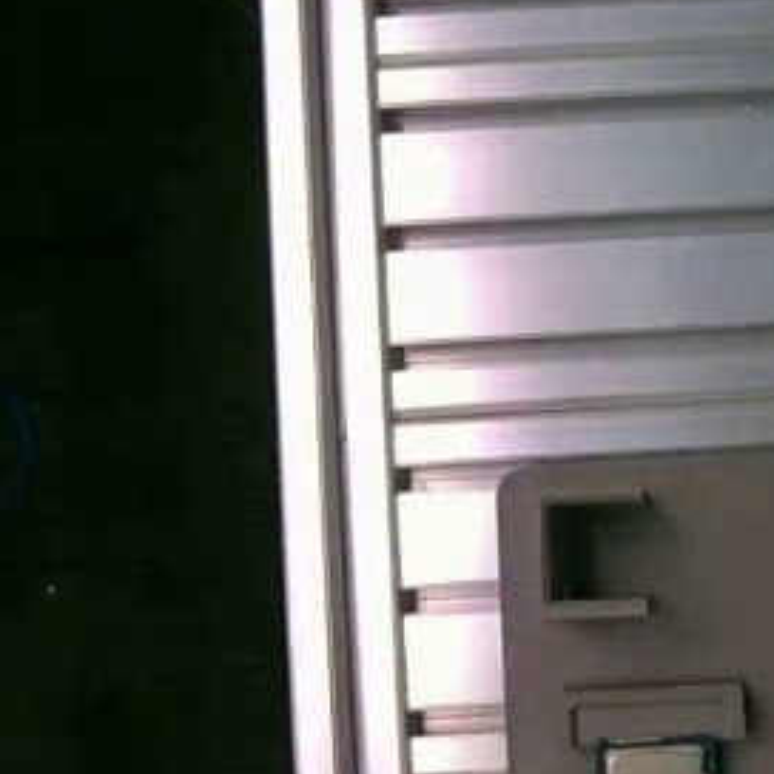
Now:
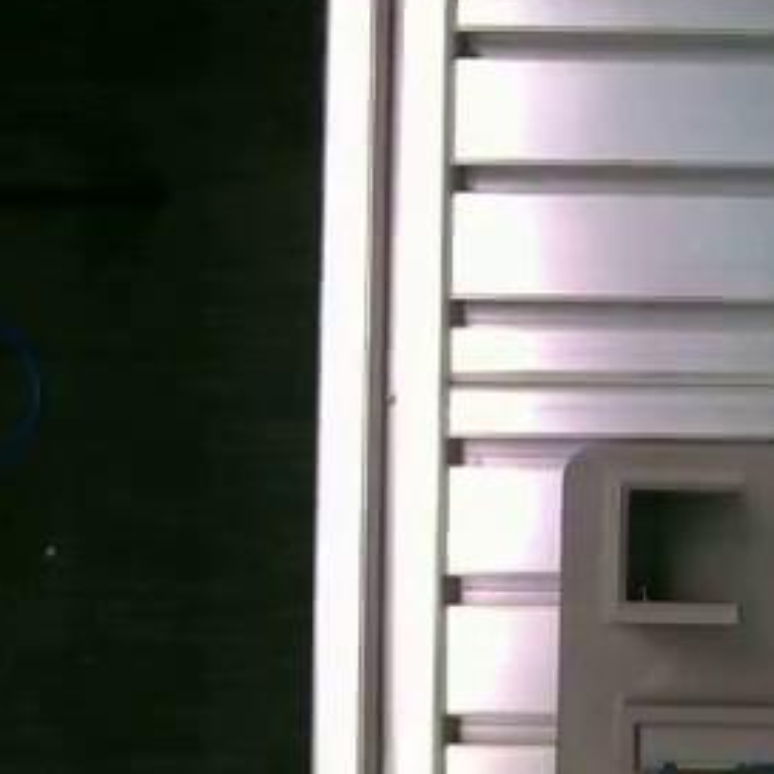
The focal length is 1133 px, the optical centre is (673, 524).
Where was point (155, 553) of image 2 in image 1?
[151, 585]
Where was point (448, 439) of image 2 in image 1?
[395, 469]
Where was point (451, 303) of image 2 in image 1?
[390, 349]
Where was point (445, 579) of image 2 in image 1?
[400, 592]
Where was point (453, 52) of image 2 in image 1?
[378, 128]
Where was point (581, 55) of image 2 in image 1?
[493, 123]
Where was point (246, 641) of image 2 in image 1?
[244, 664]
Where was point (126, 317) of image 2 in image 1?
[108, 359]
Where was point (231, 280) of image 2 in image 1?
[208, 317]
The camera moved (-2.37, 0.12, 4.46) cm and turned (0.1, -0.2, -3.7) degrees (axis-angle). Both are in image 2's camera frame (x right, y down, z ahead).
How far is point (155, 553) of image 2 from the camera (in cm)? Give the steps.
Match in image 1: (151, 585)
Lens distortion: small
Corrected for the turn = (151, 585) rotated by (-0.1, 0.2, 3.7) degrees = (153, 553)
Shift in x = 153 − 155 = -2 px, too small to triangulate
Depth by eye ≈ 117.8 cm
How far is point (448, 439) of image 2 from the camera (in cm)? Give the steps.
Match in image 1: (395, 469)
Lens distortion: small
Corrected for the turn = (395, 469) rotated by (-0.1, 0.2, 3.7) degrees = (403, 453)
Shift in x = 403 − 448 = -45 px
Pixels from centre = 403 − 673 = -270 px
Depth = (focal length × move right − pixels from centre × move ahead) / shift = (1133 × (-2.37) − (-270) × 4.46) / (-45) = (-2685.21 − (-1204.2)) / (-45) = -1481.01 / (-45) = 32.9 cm
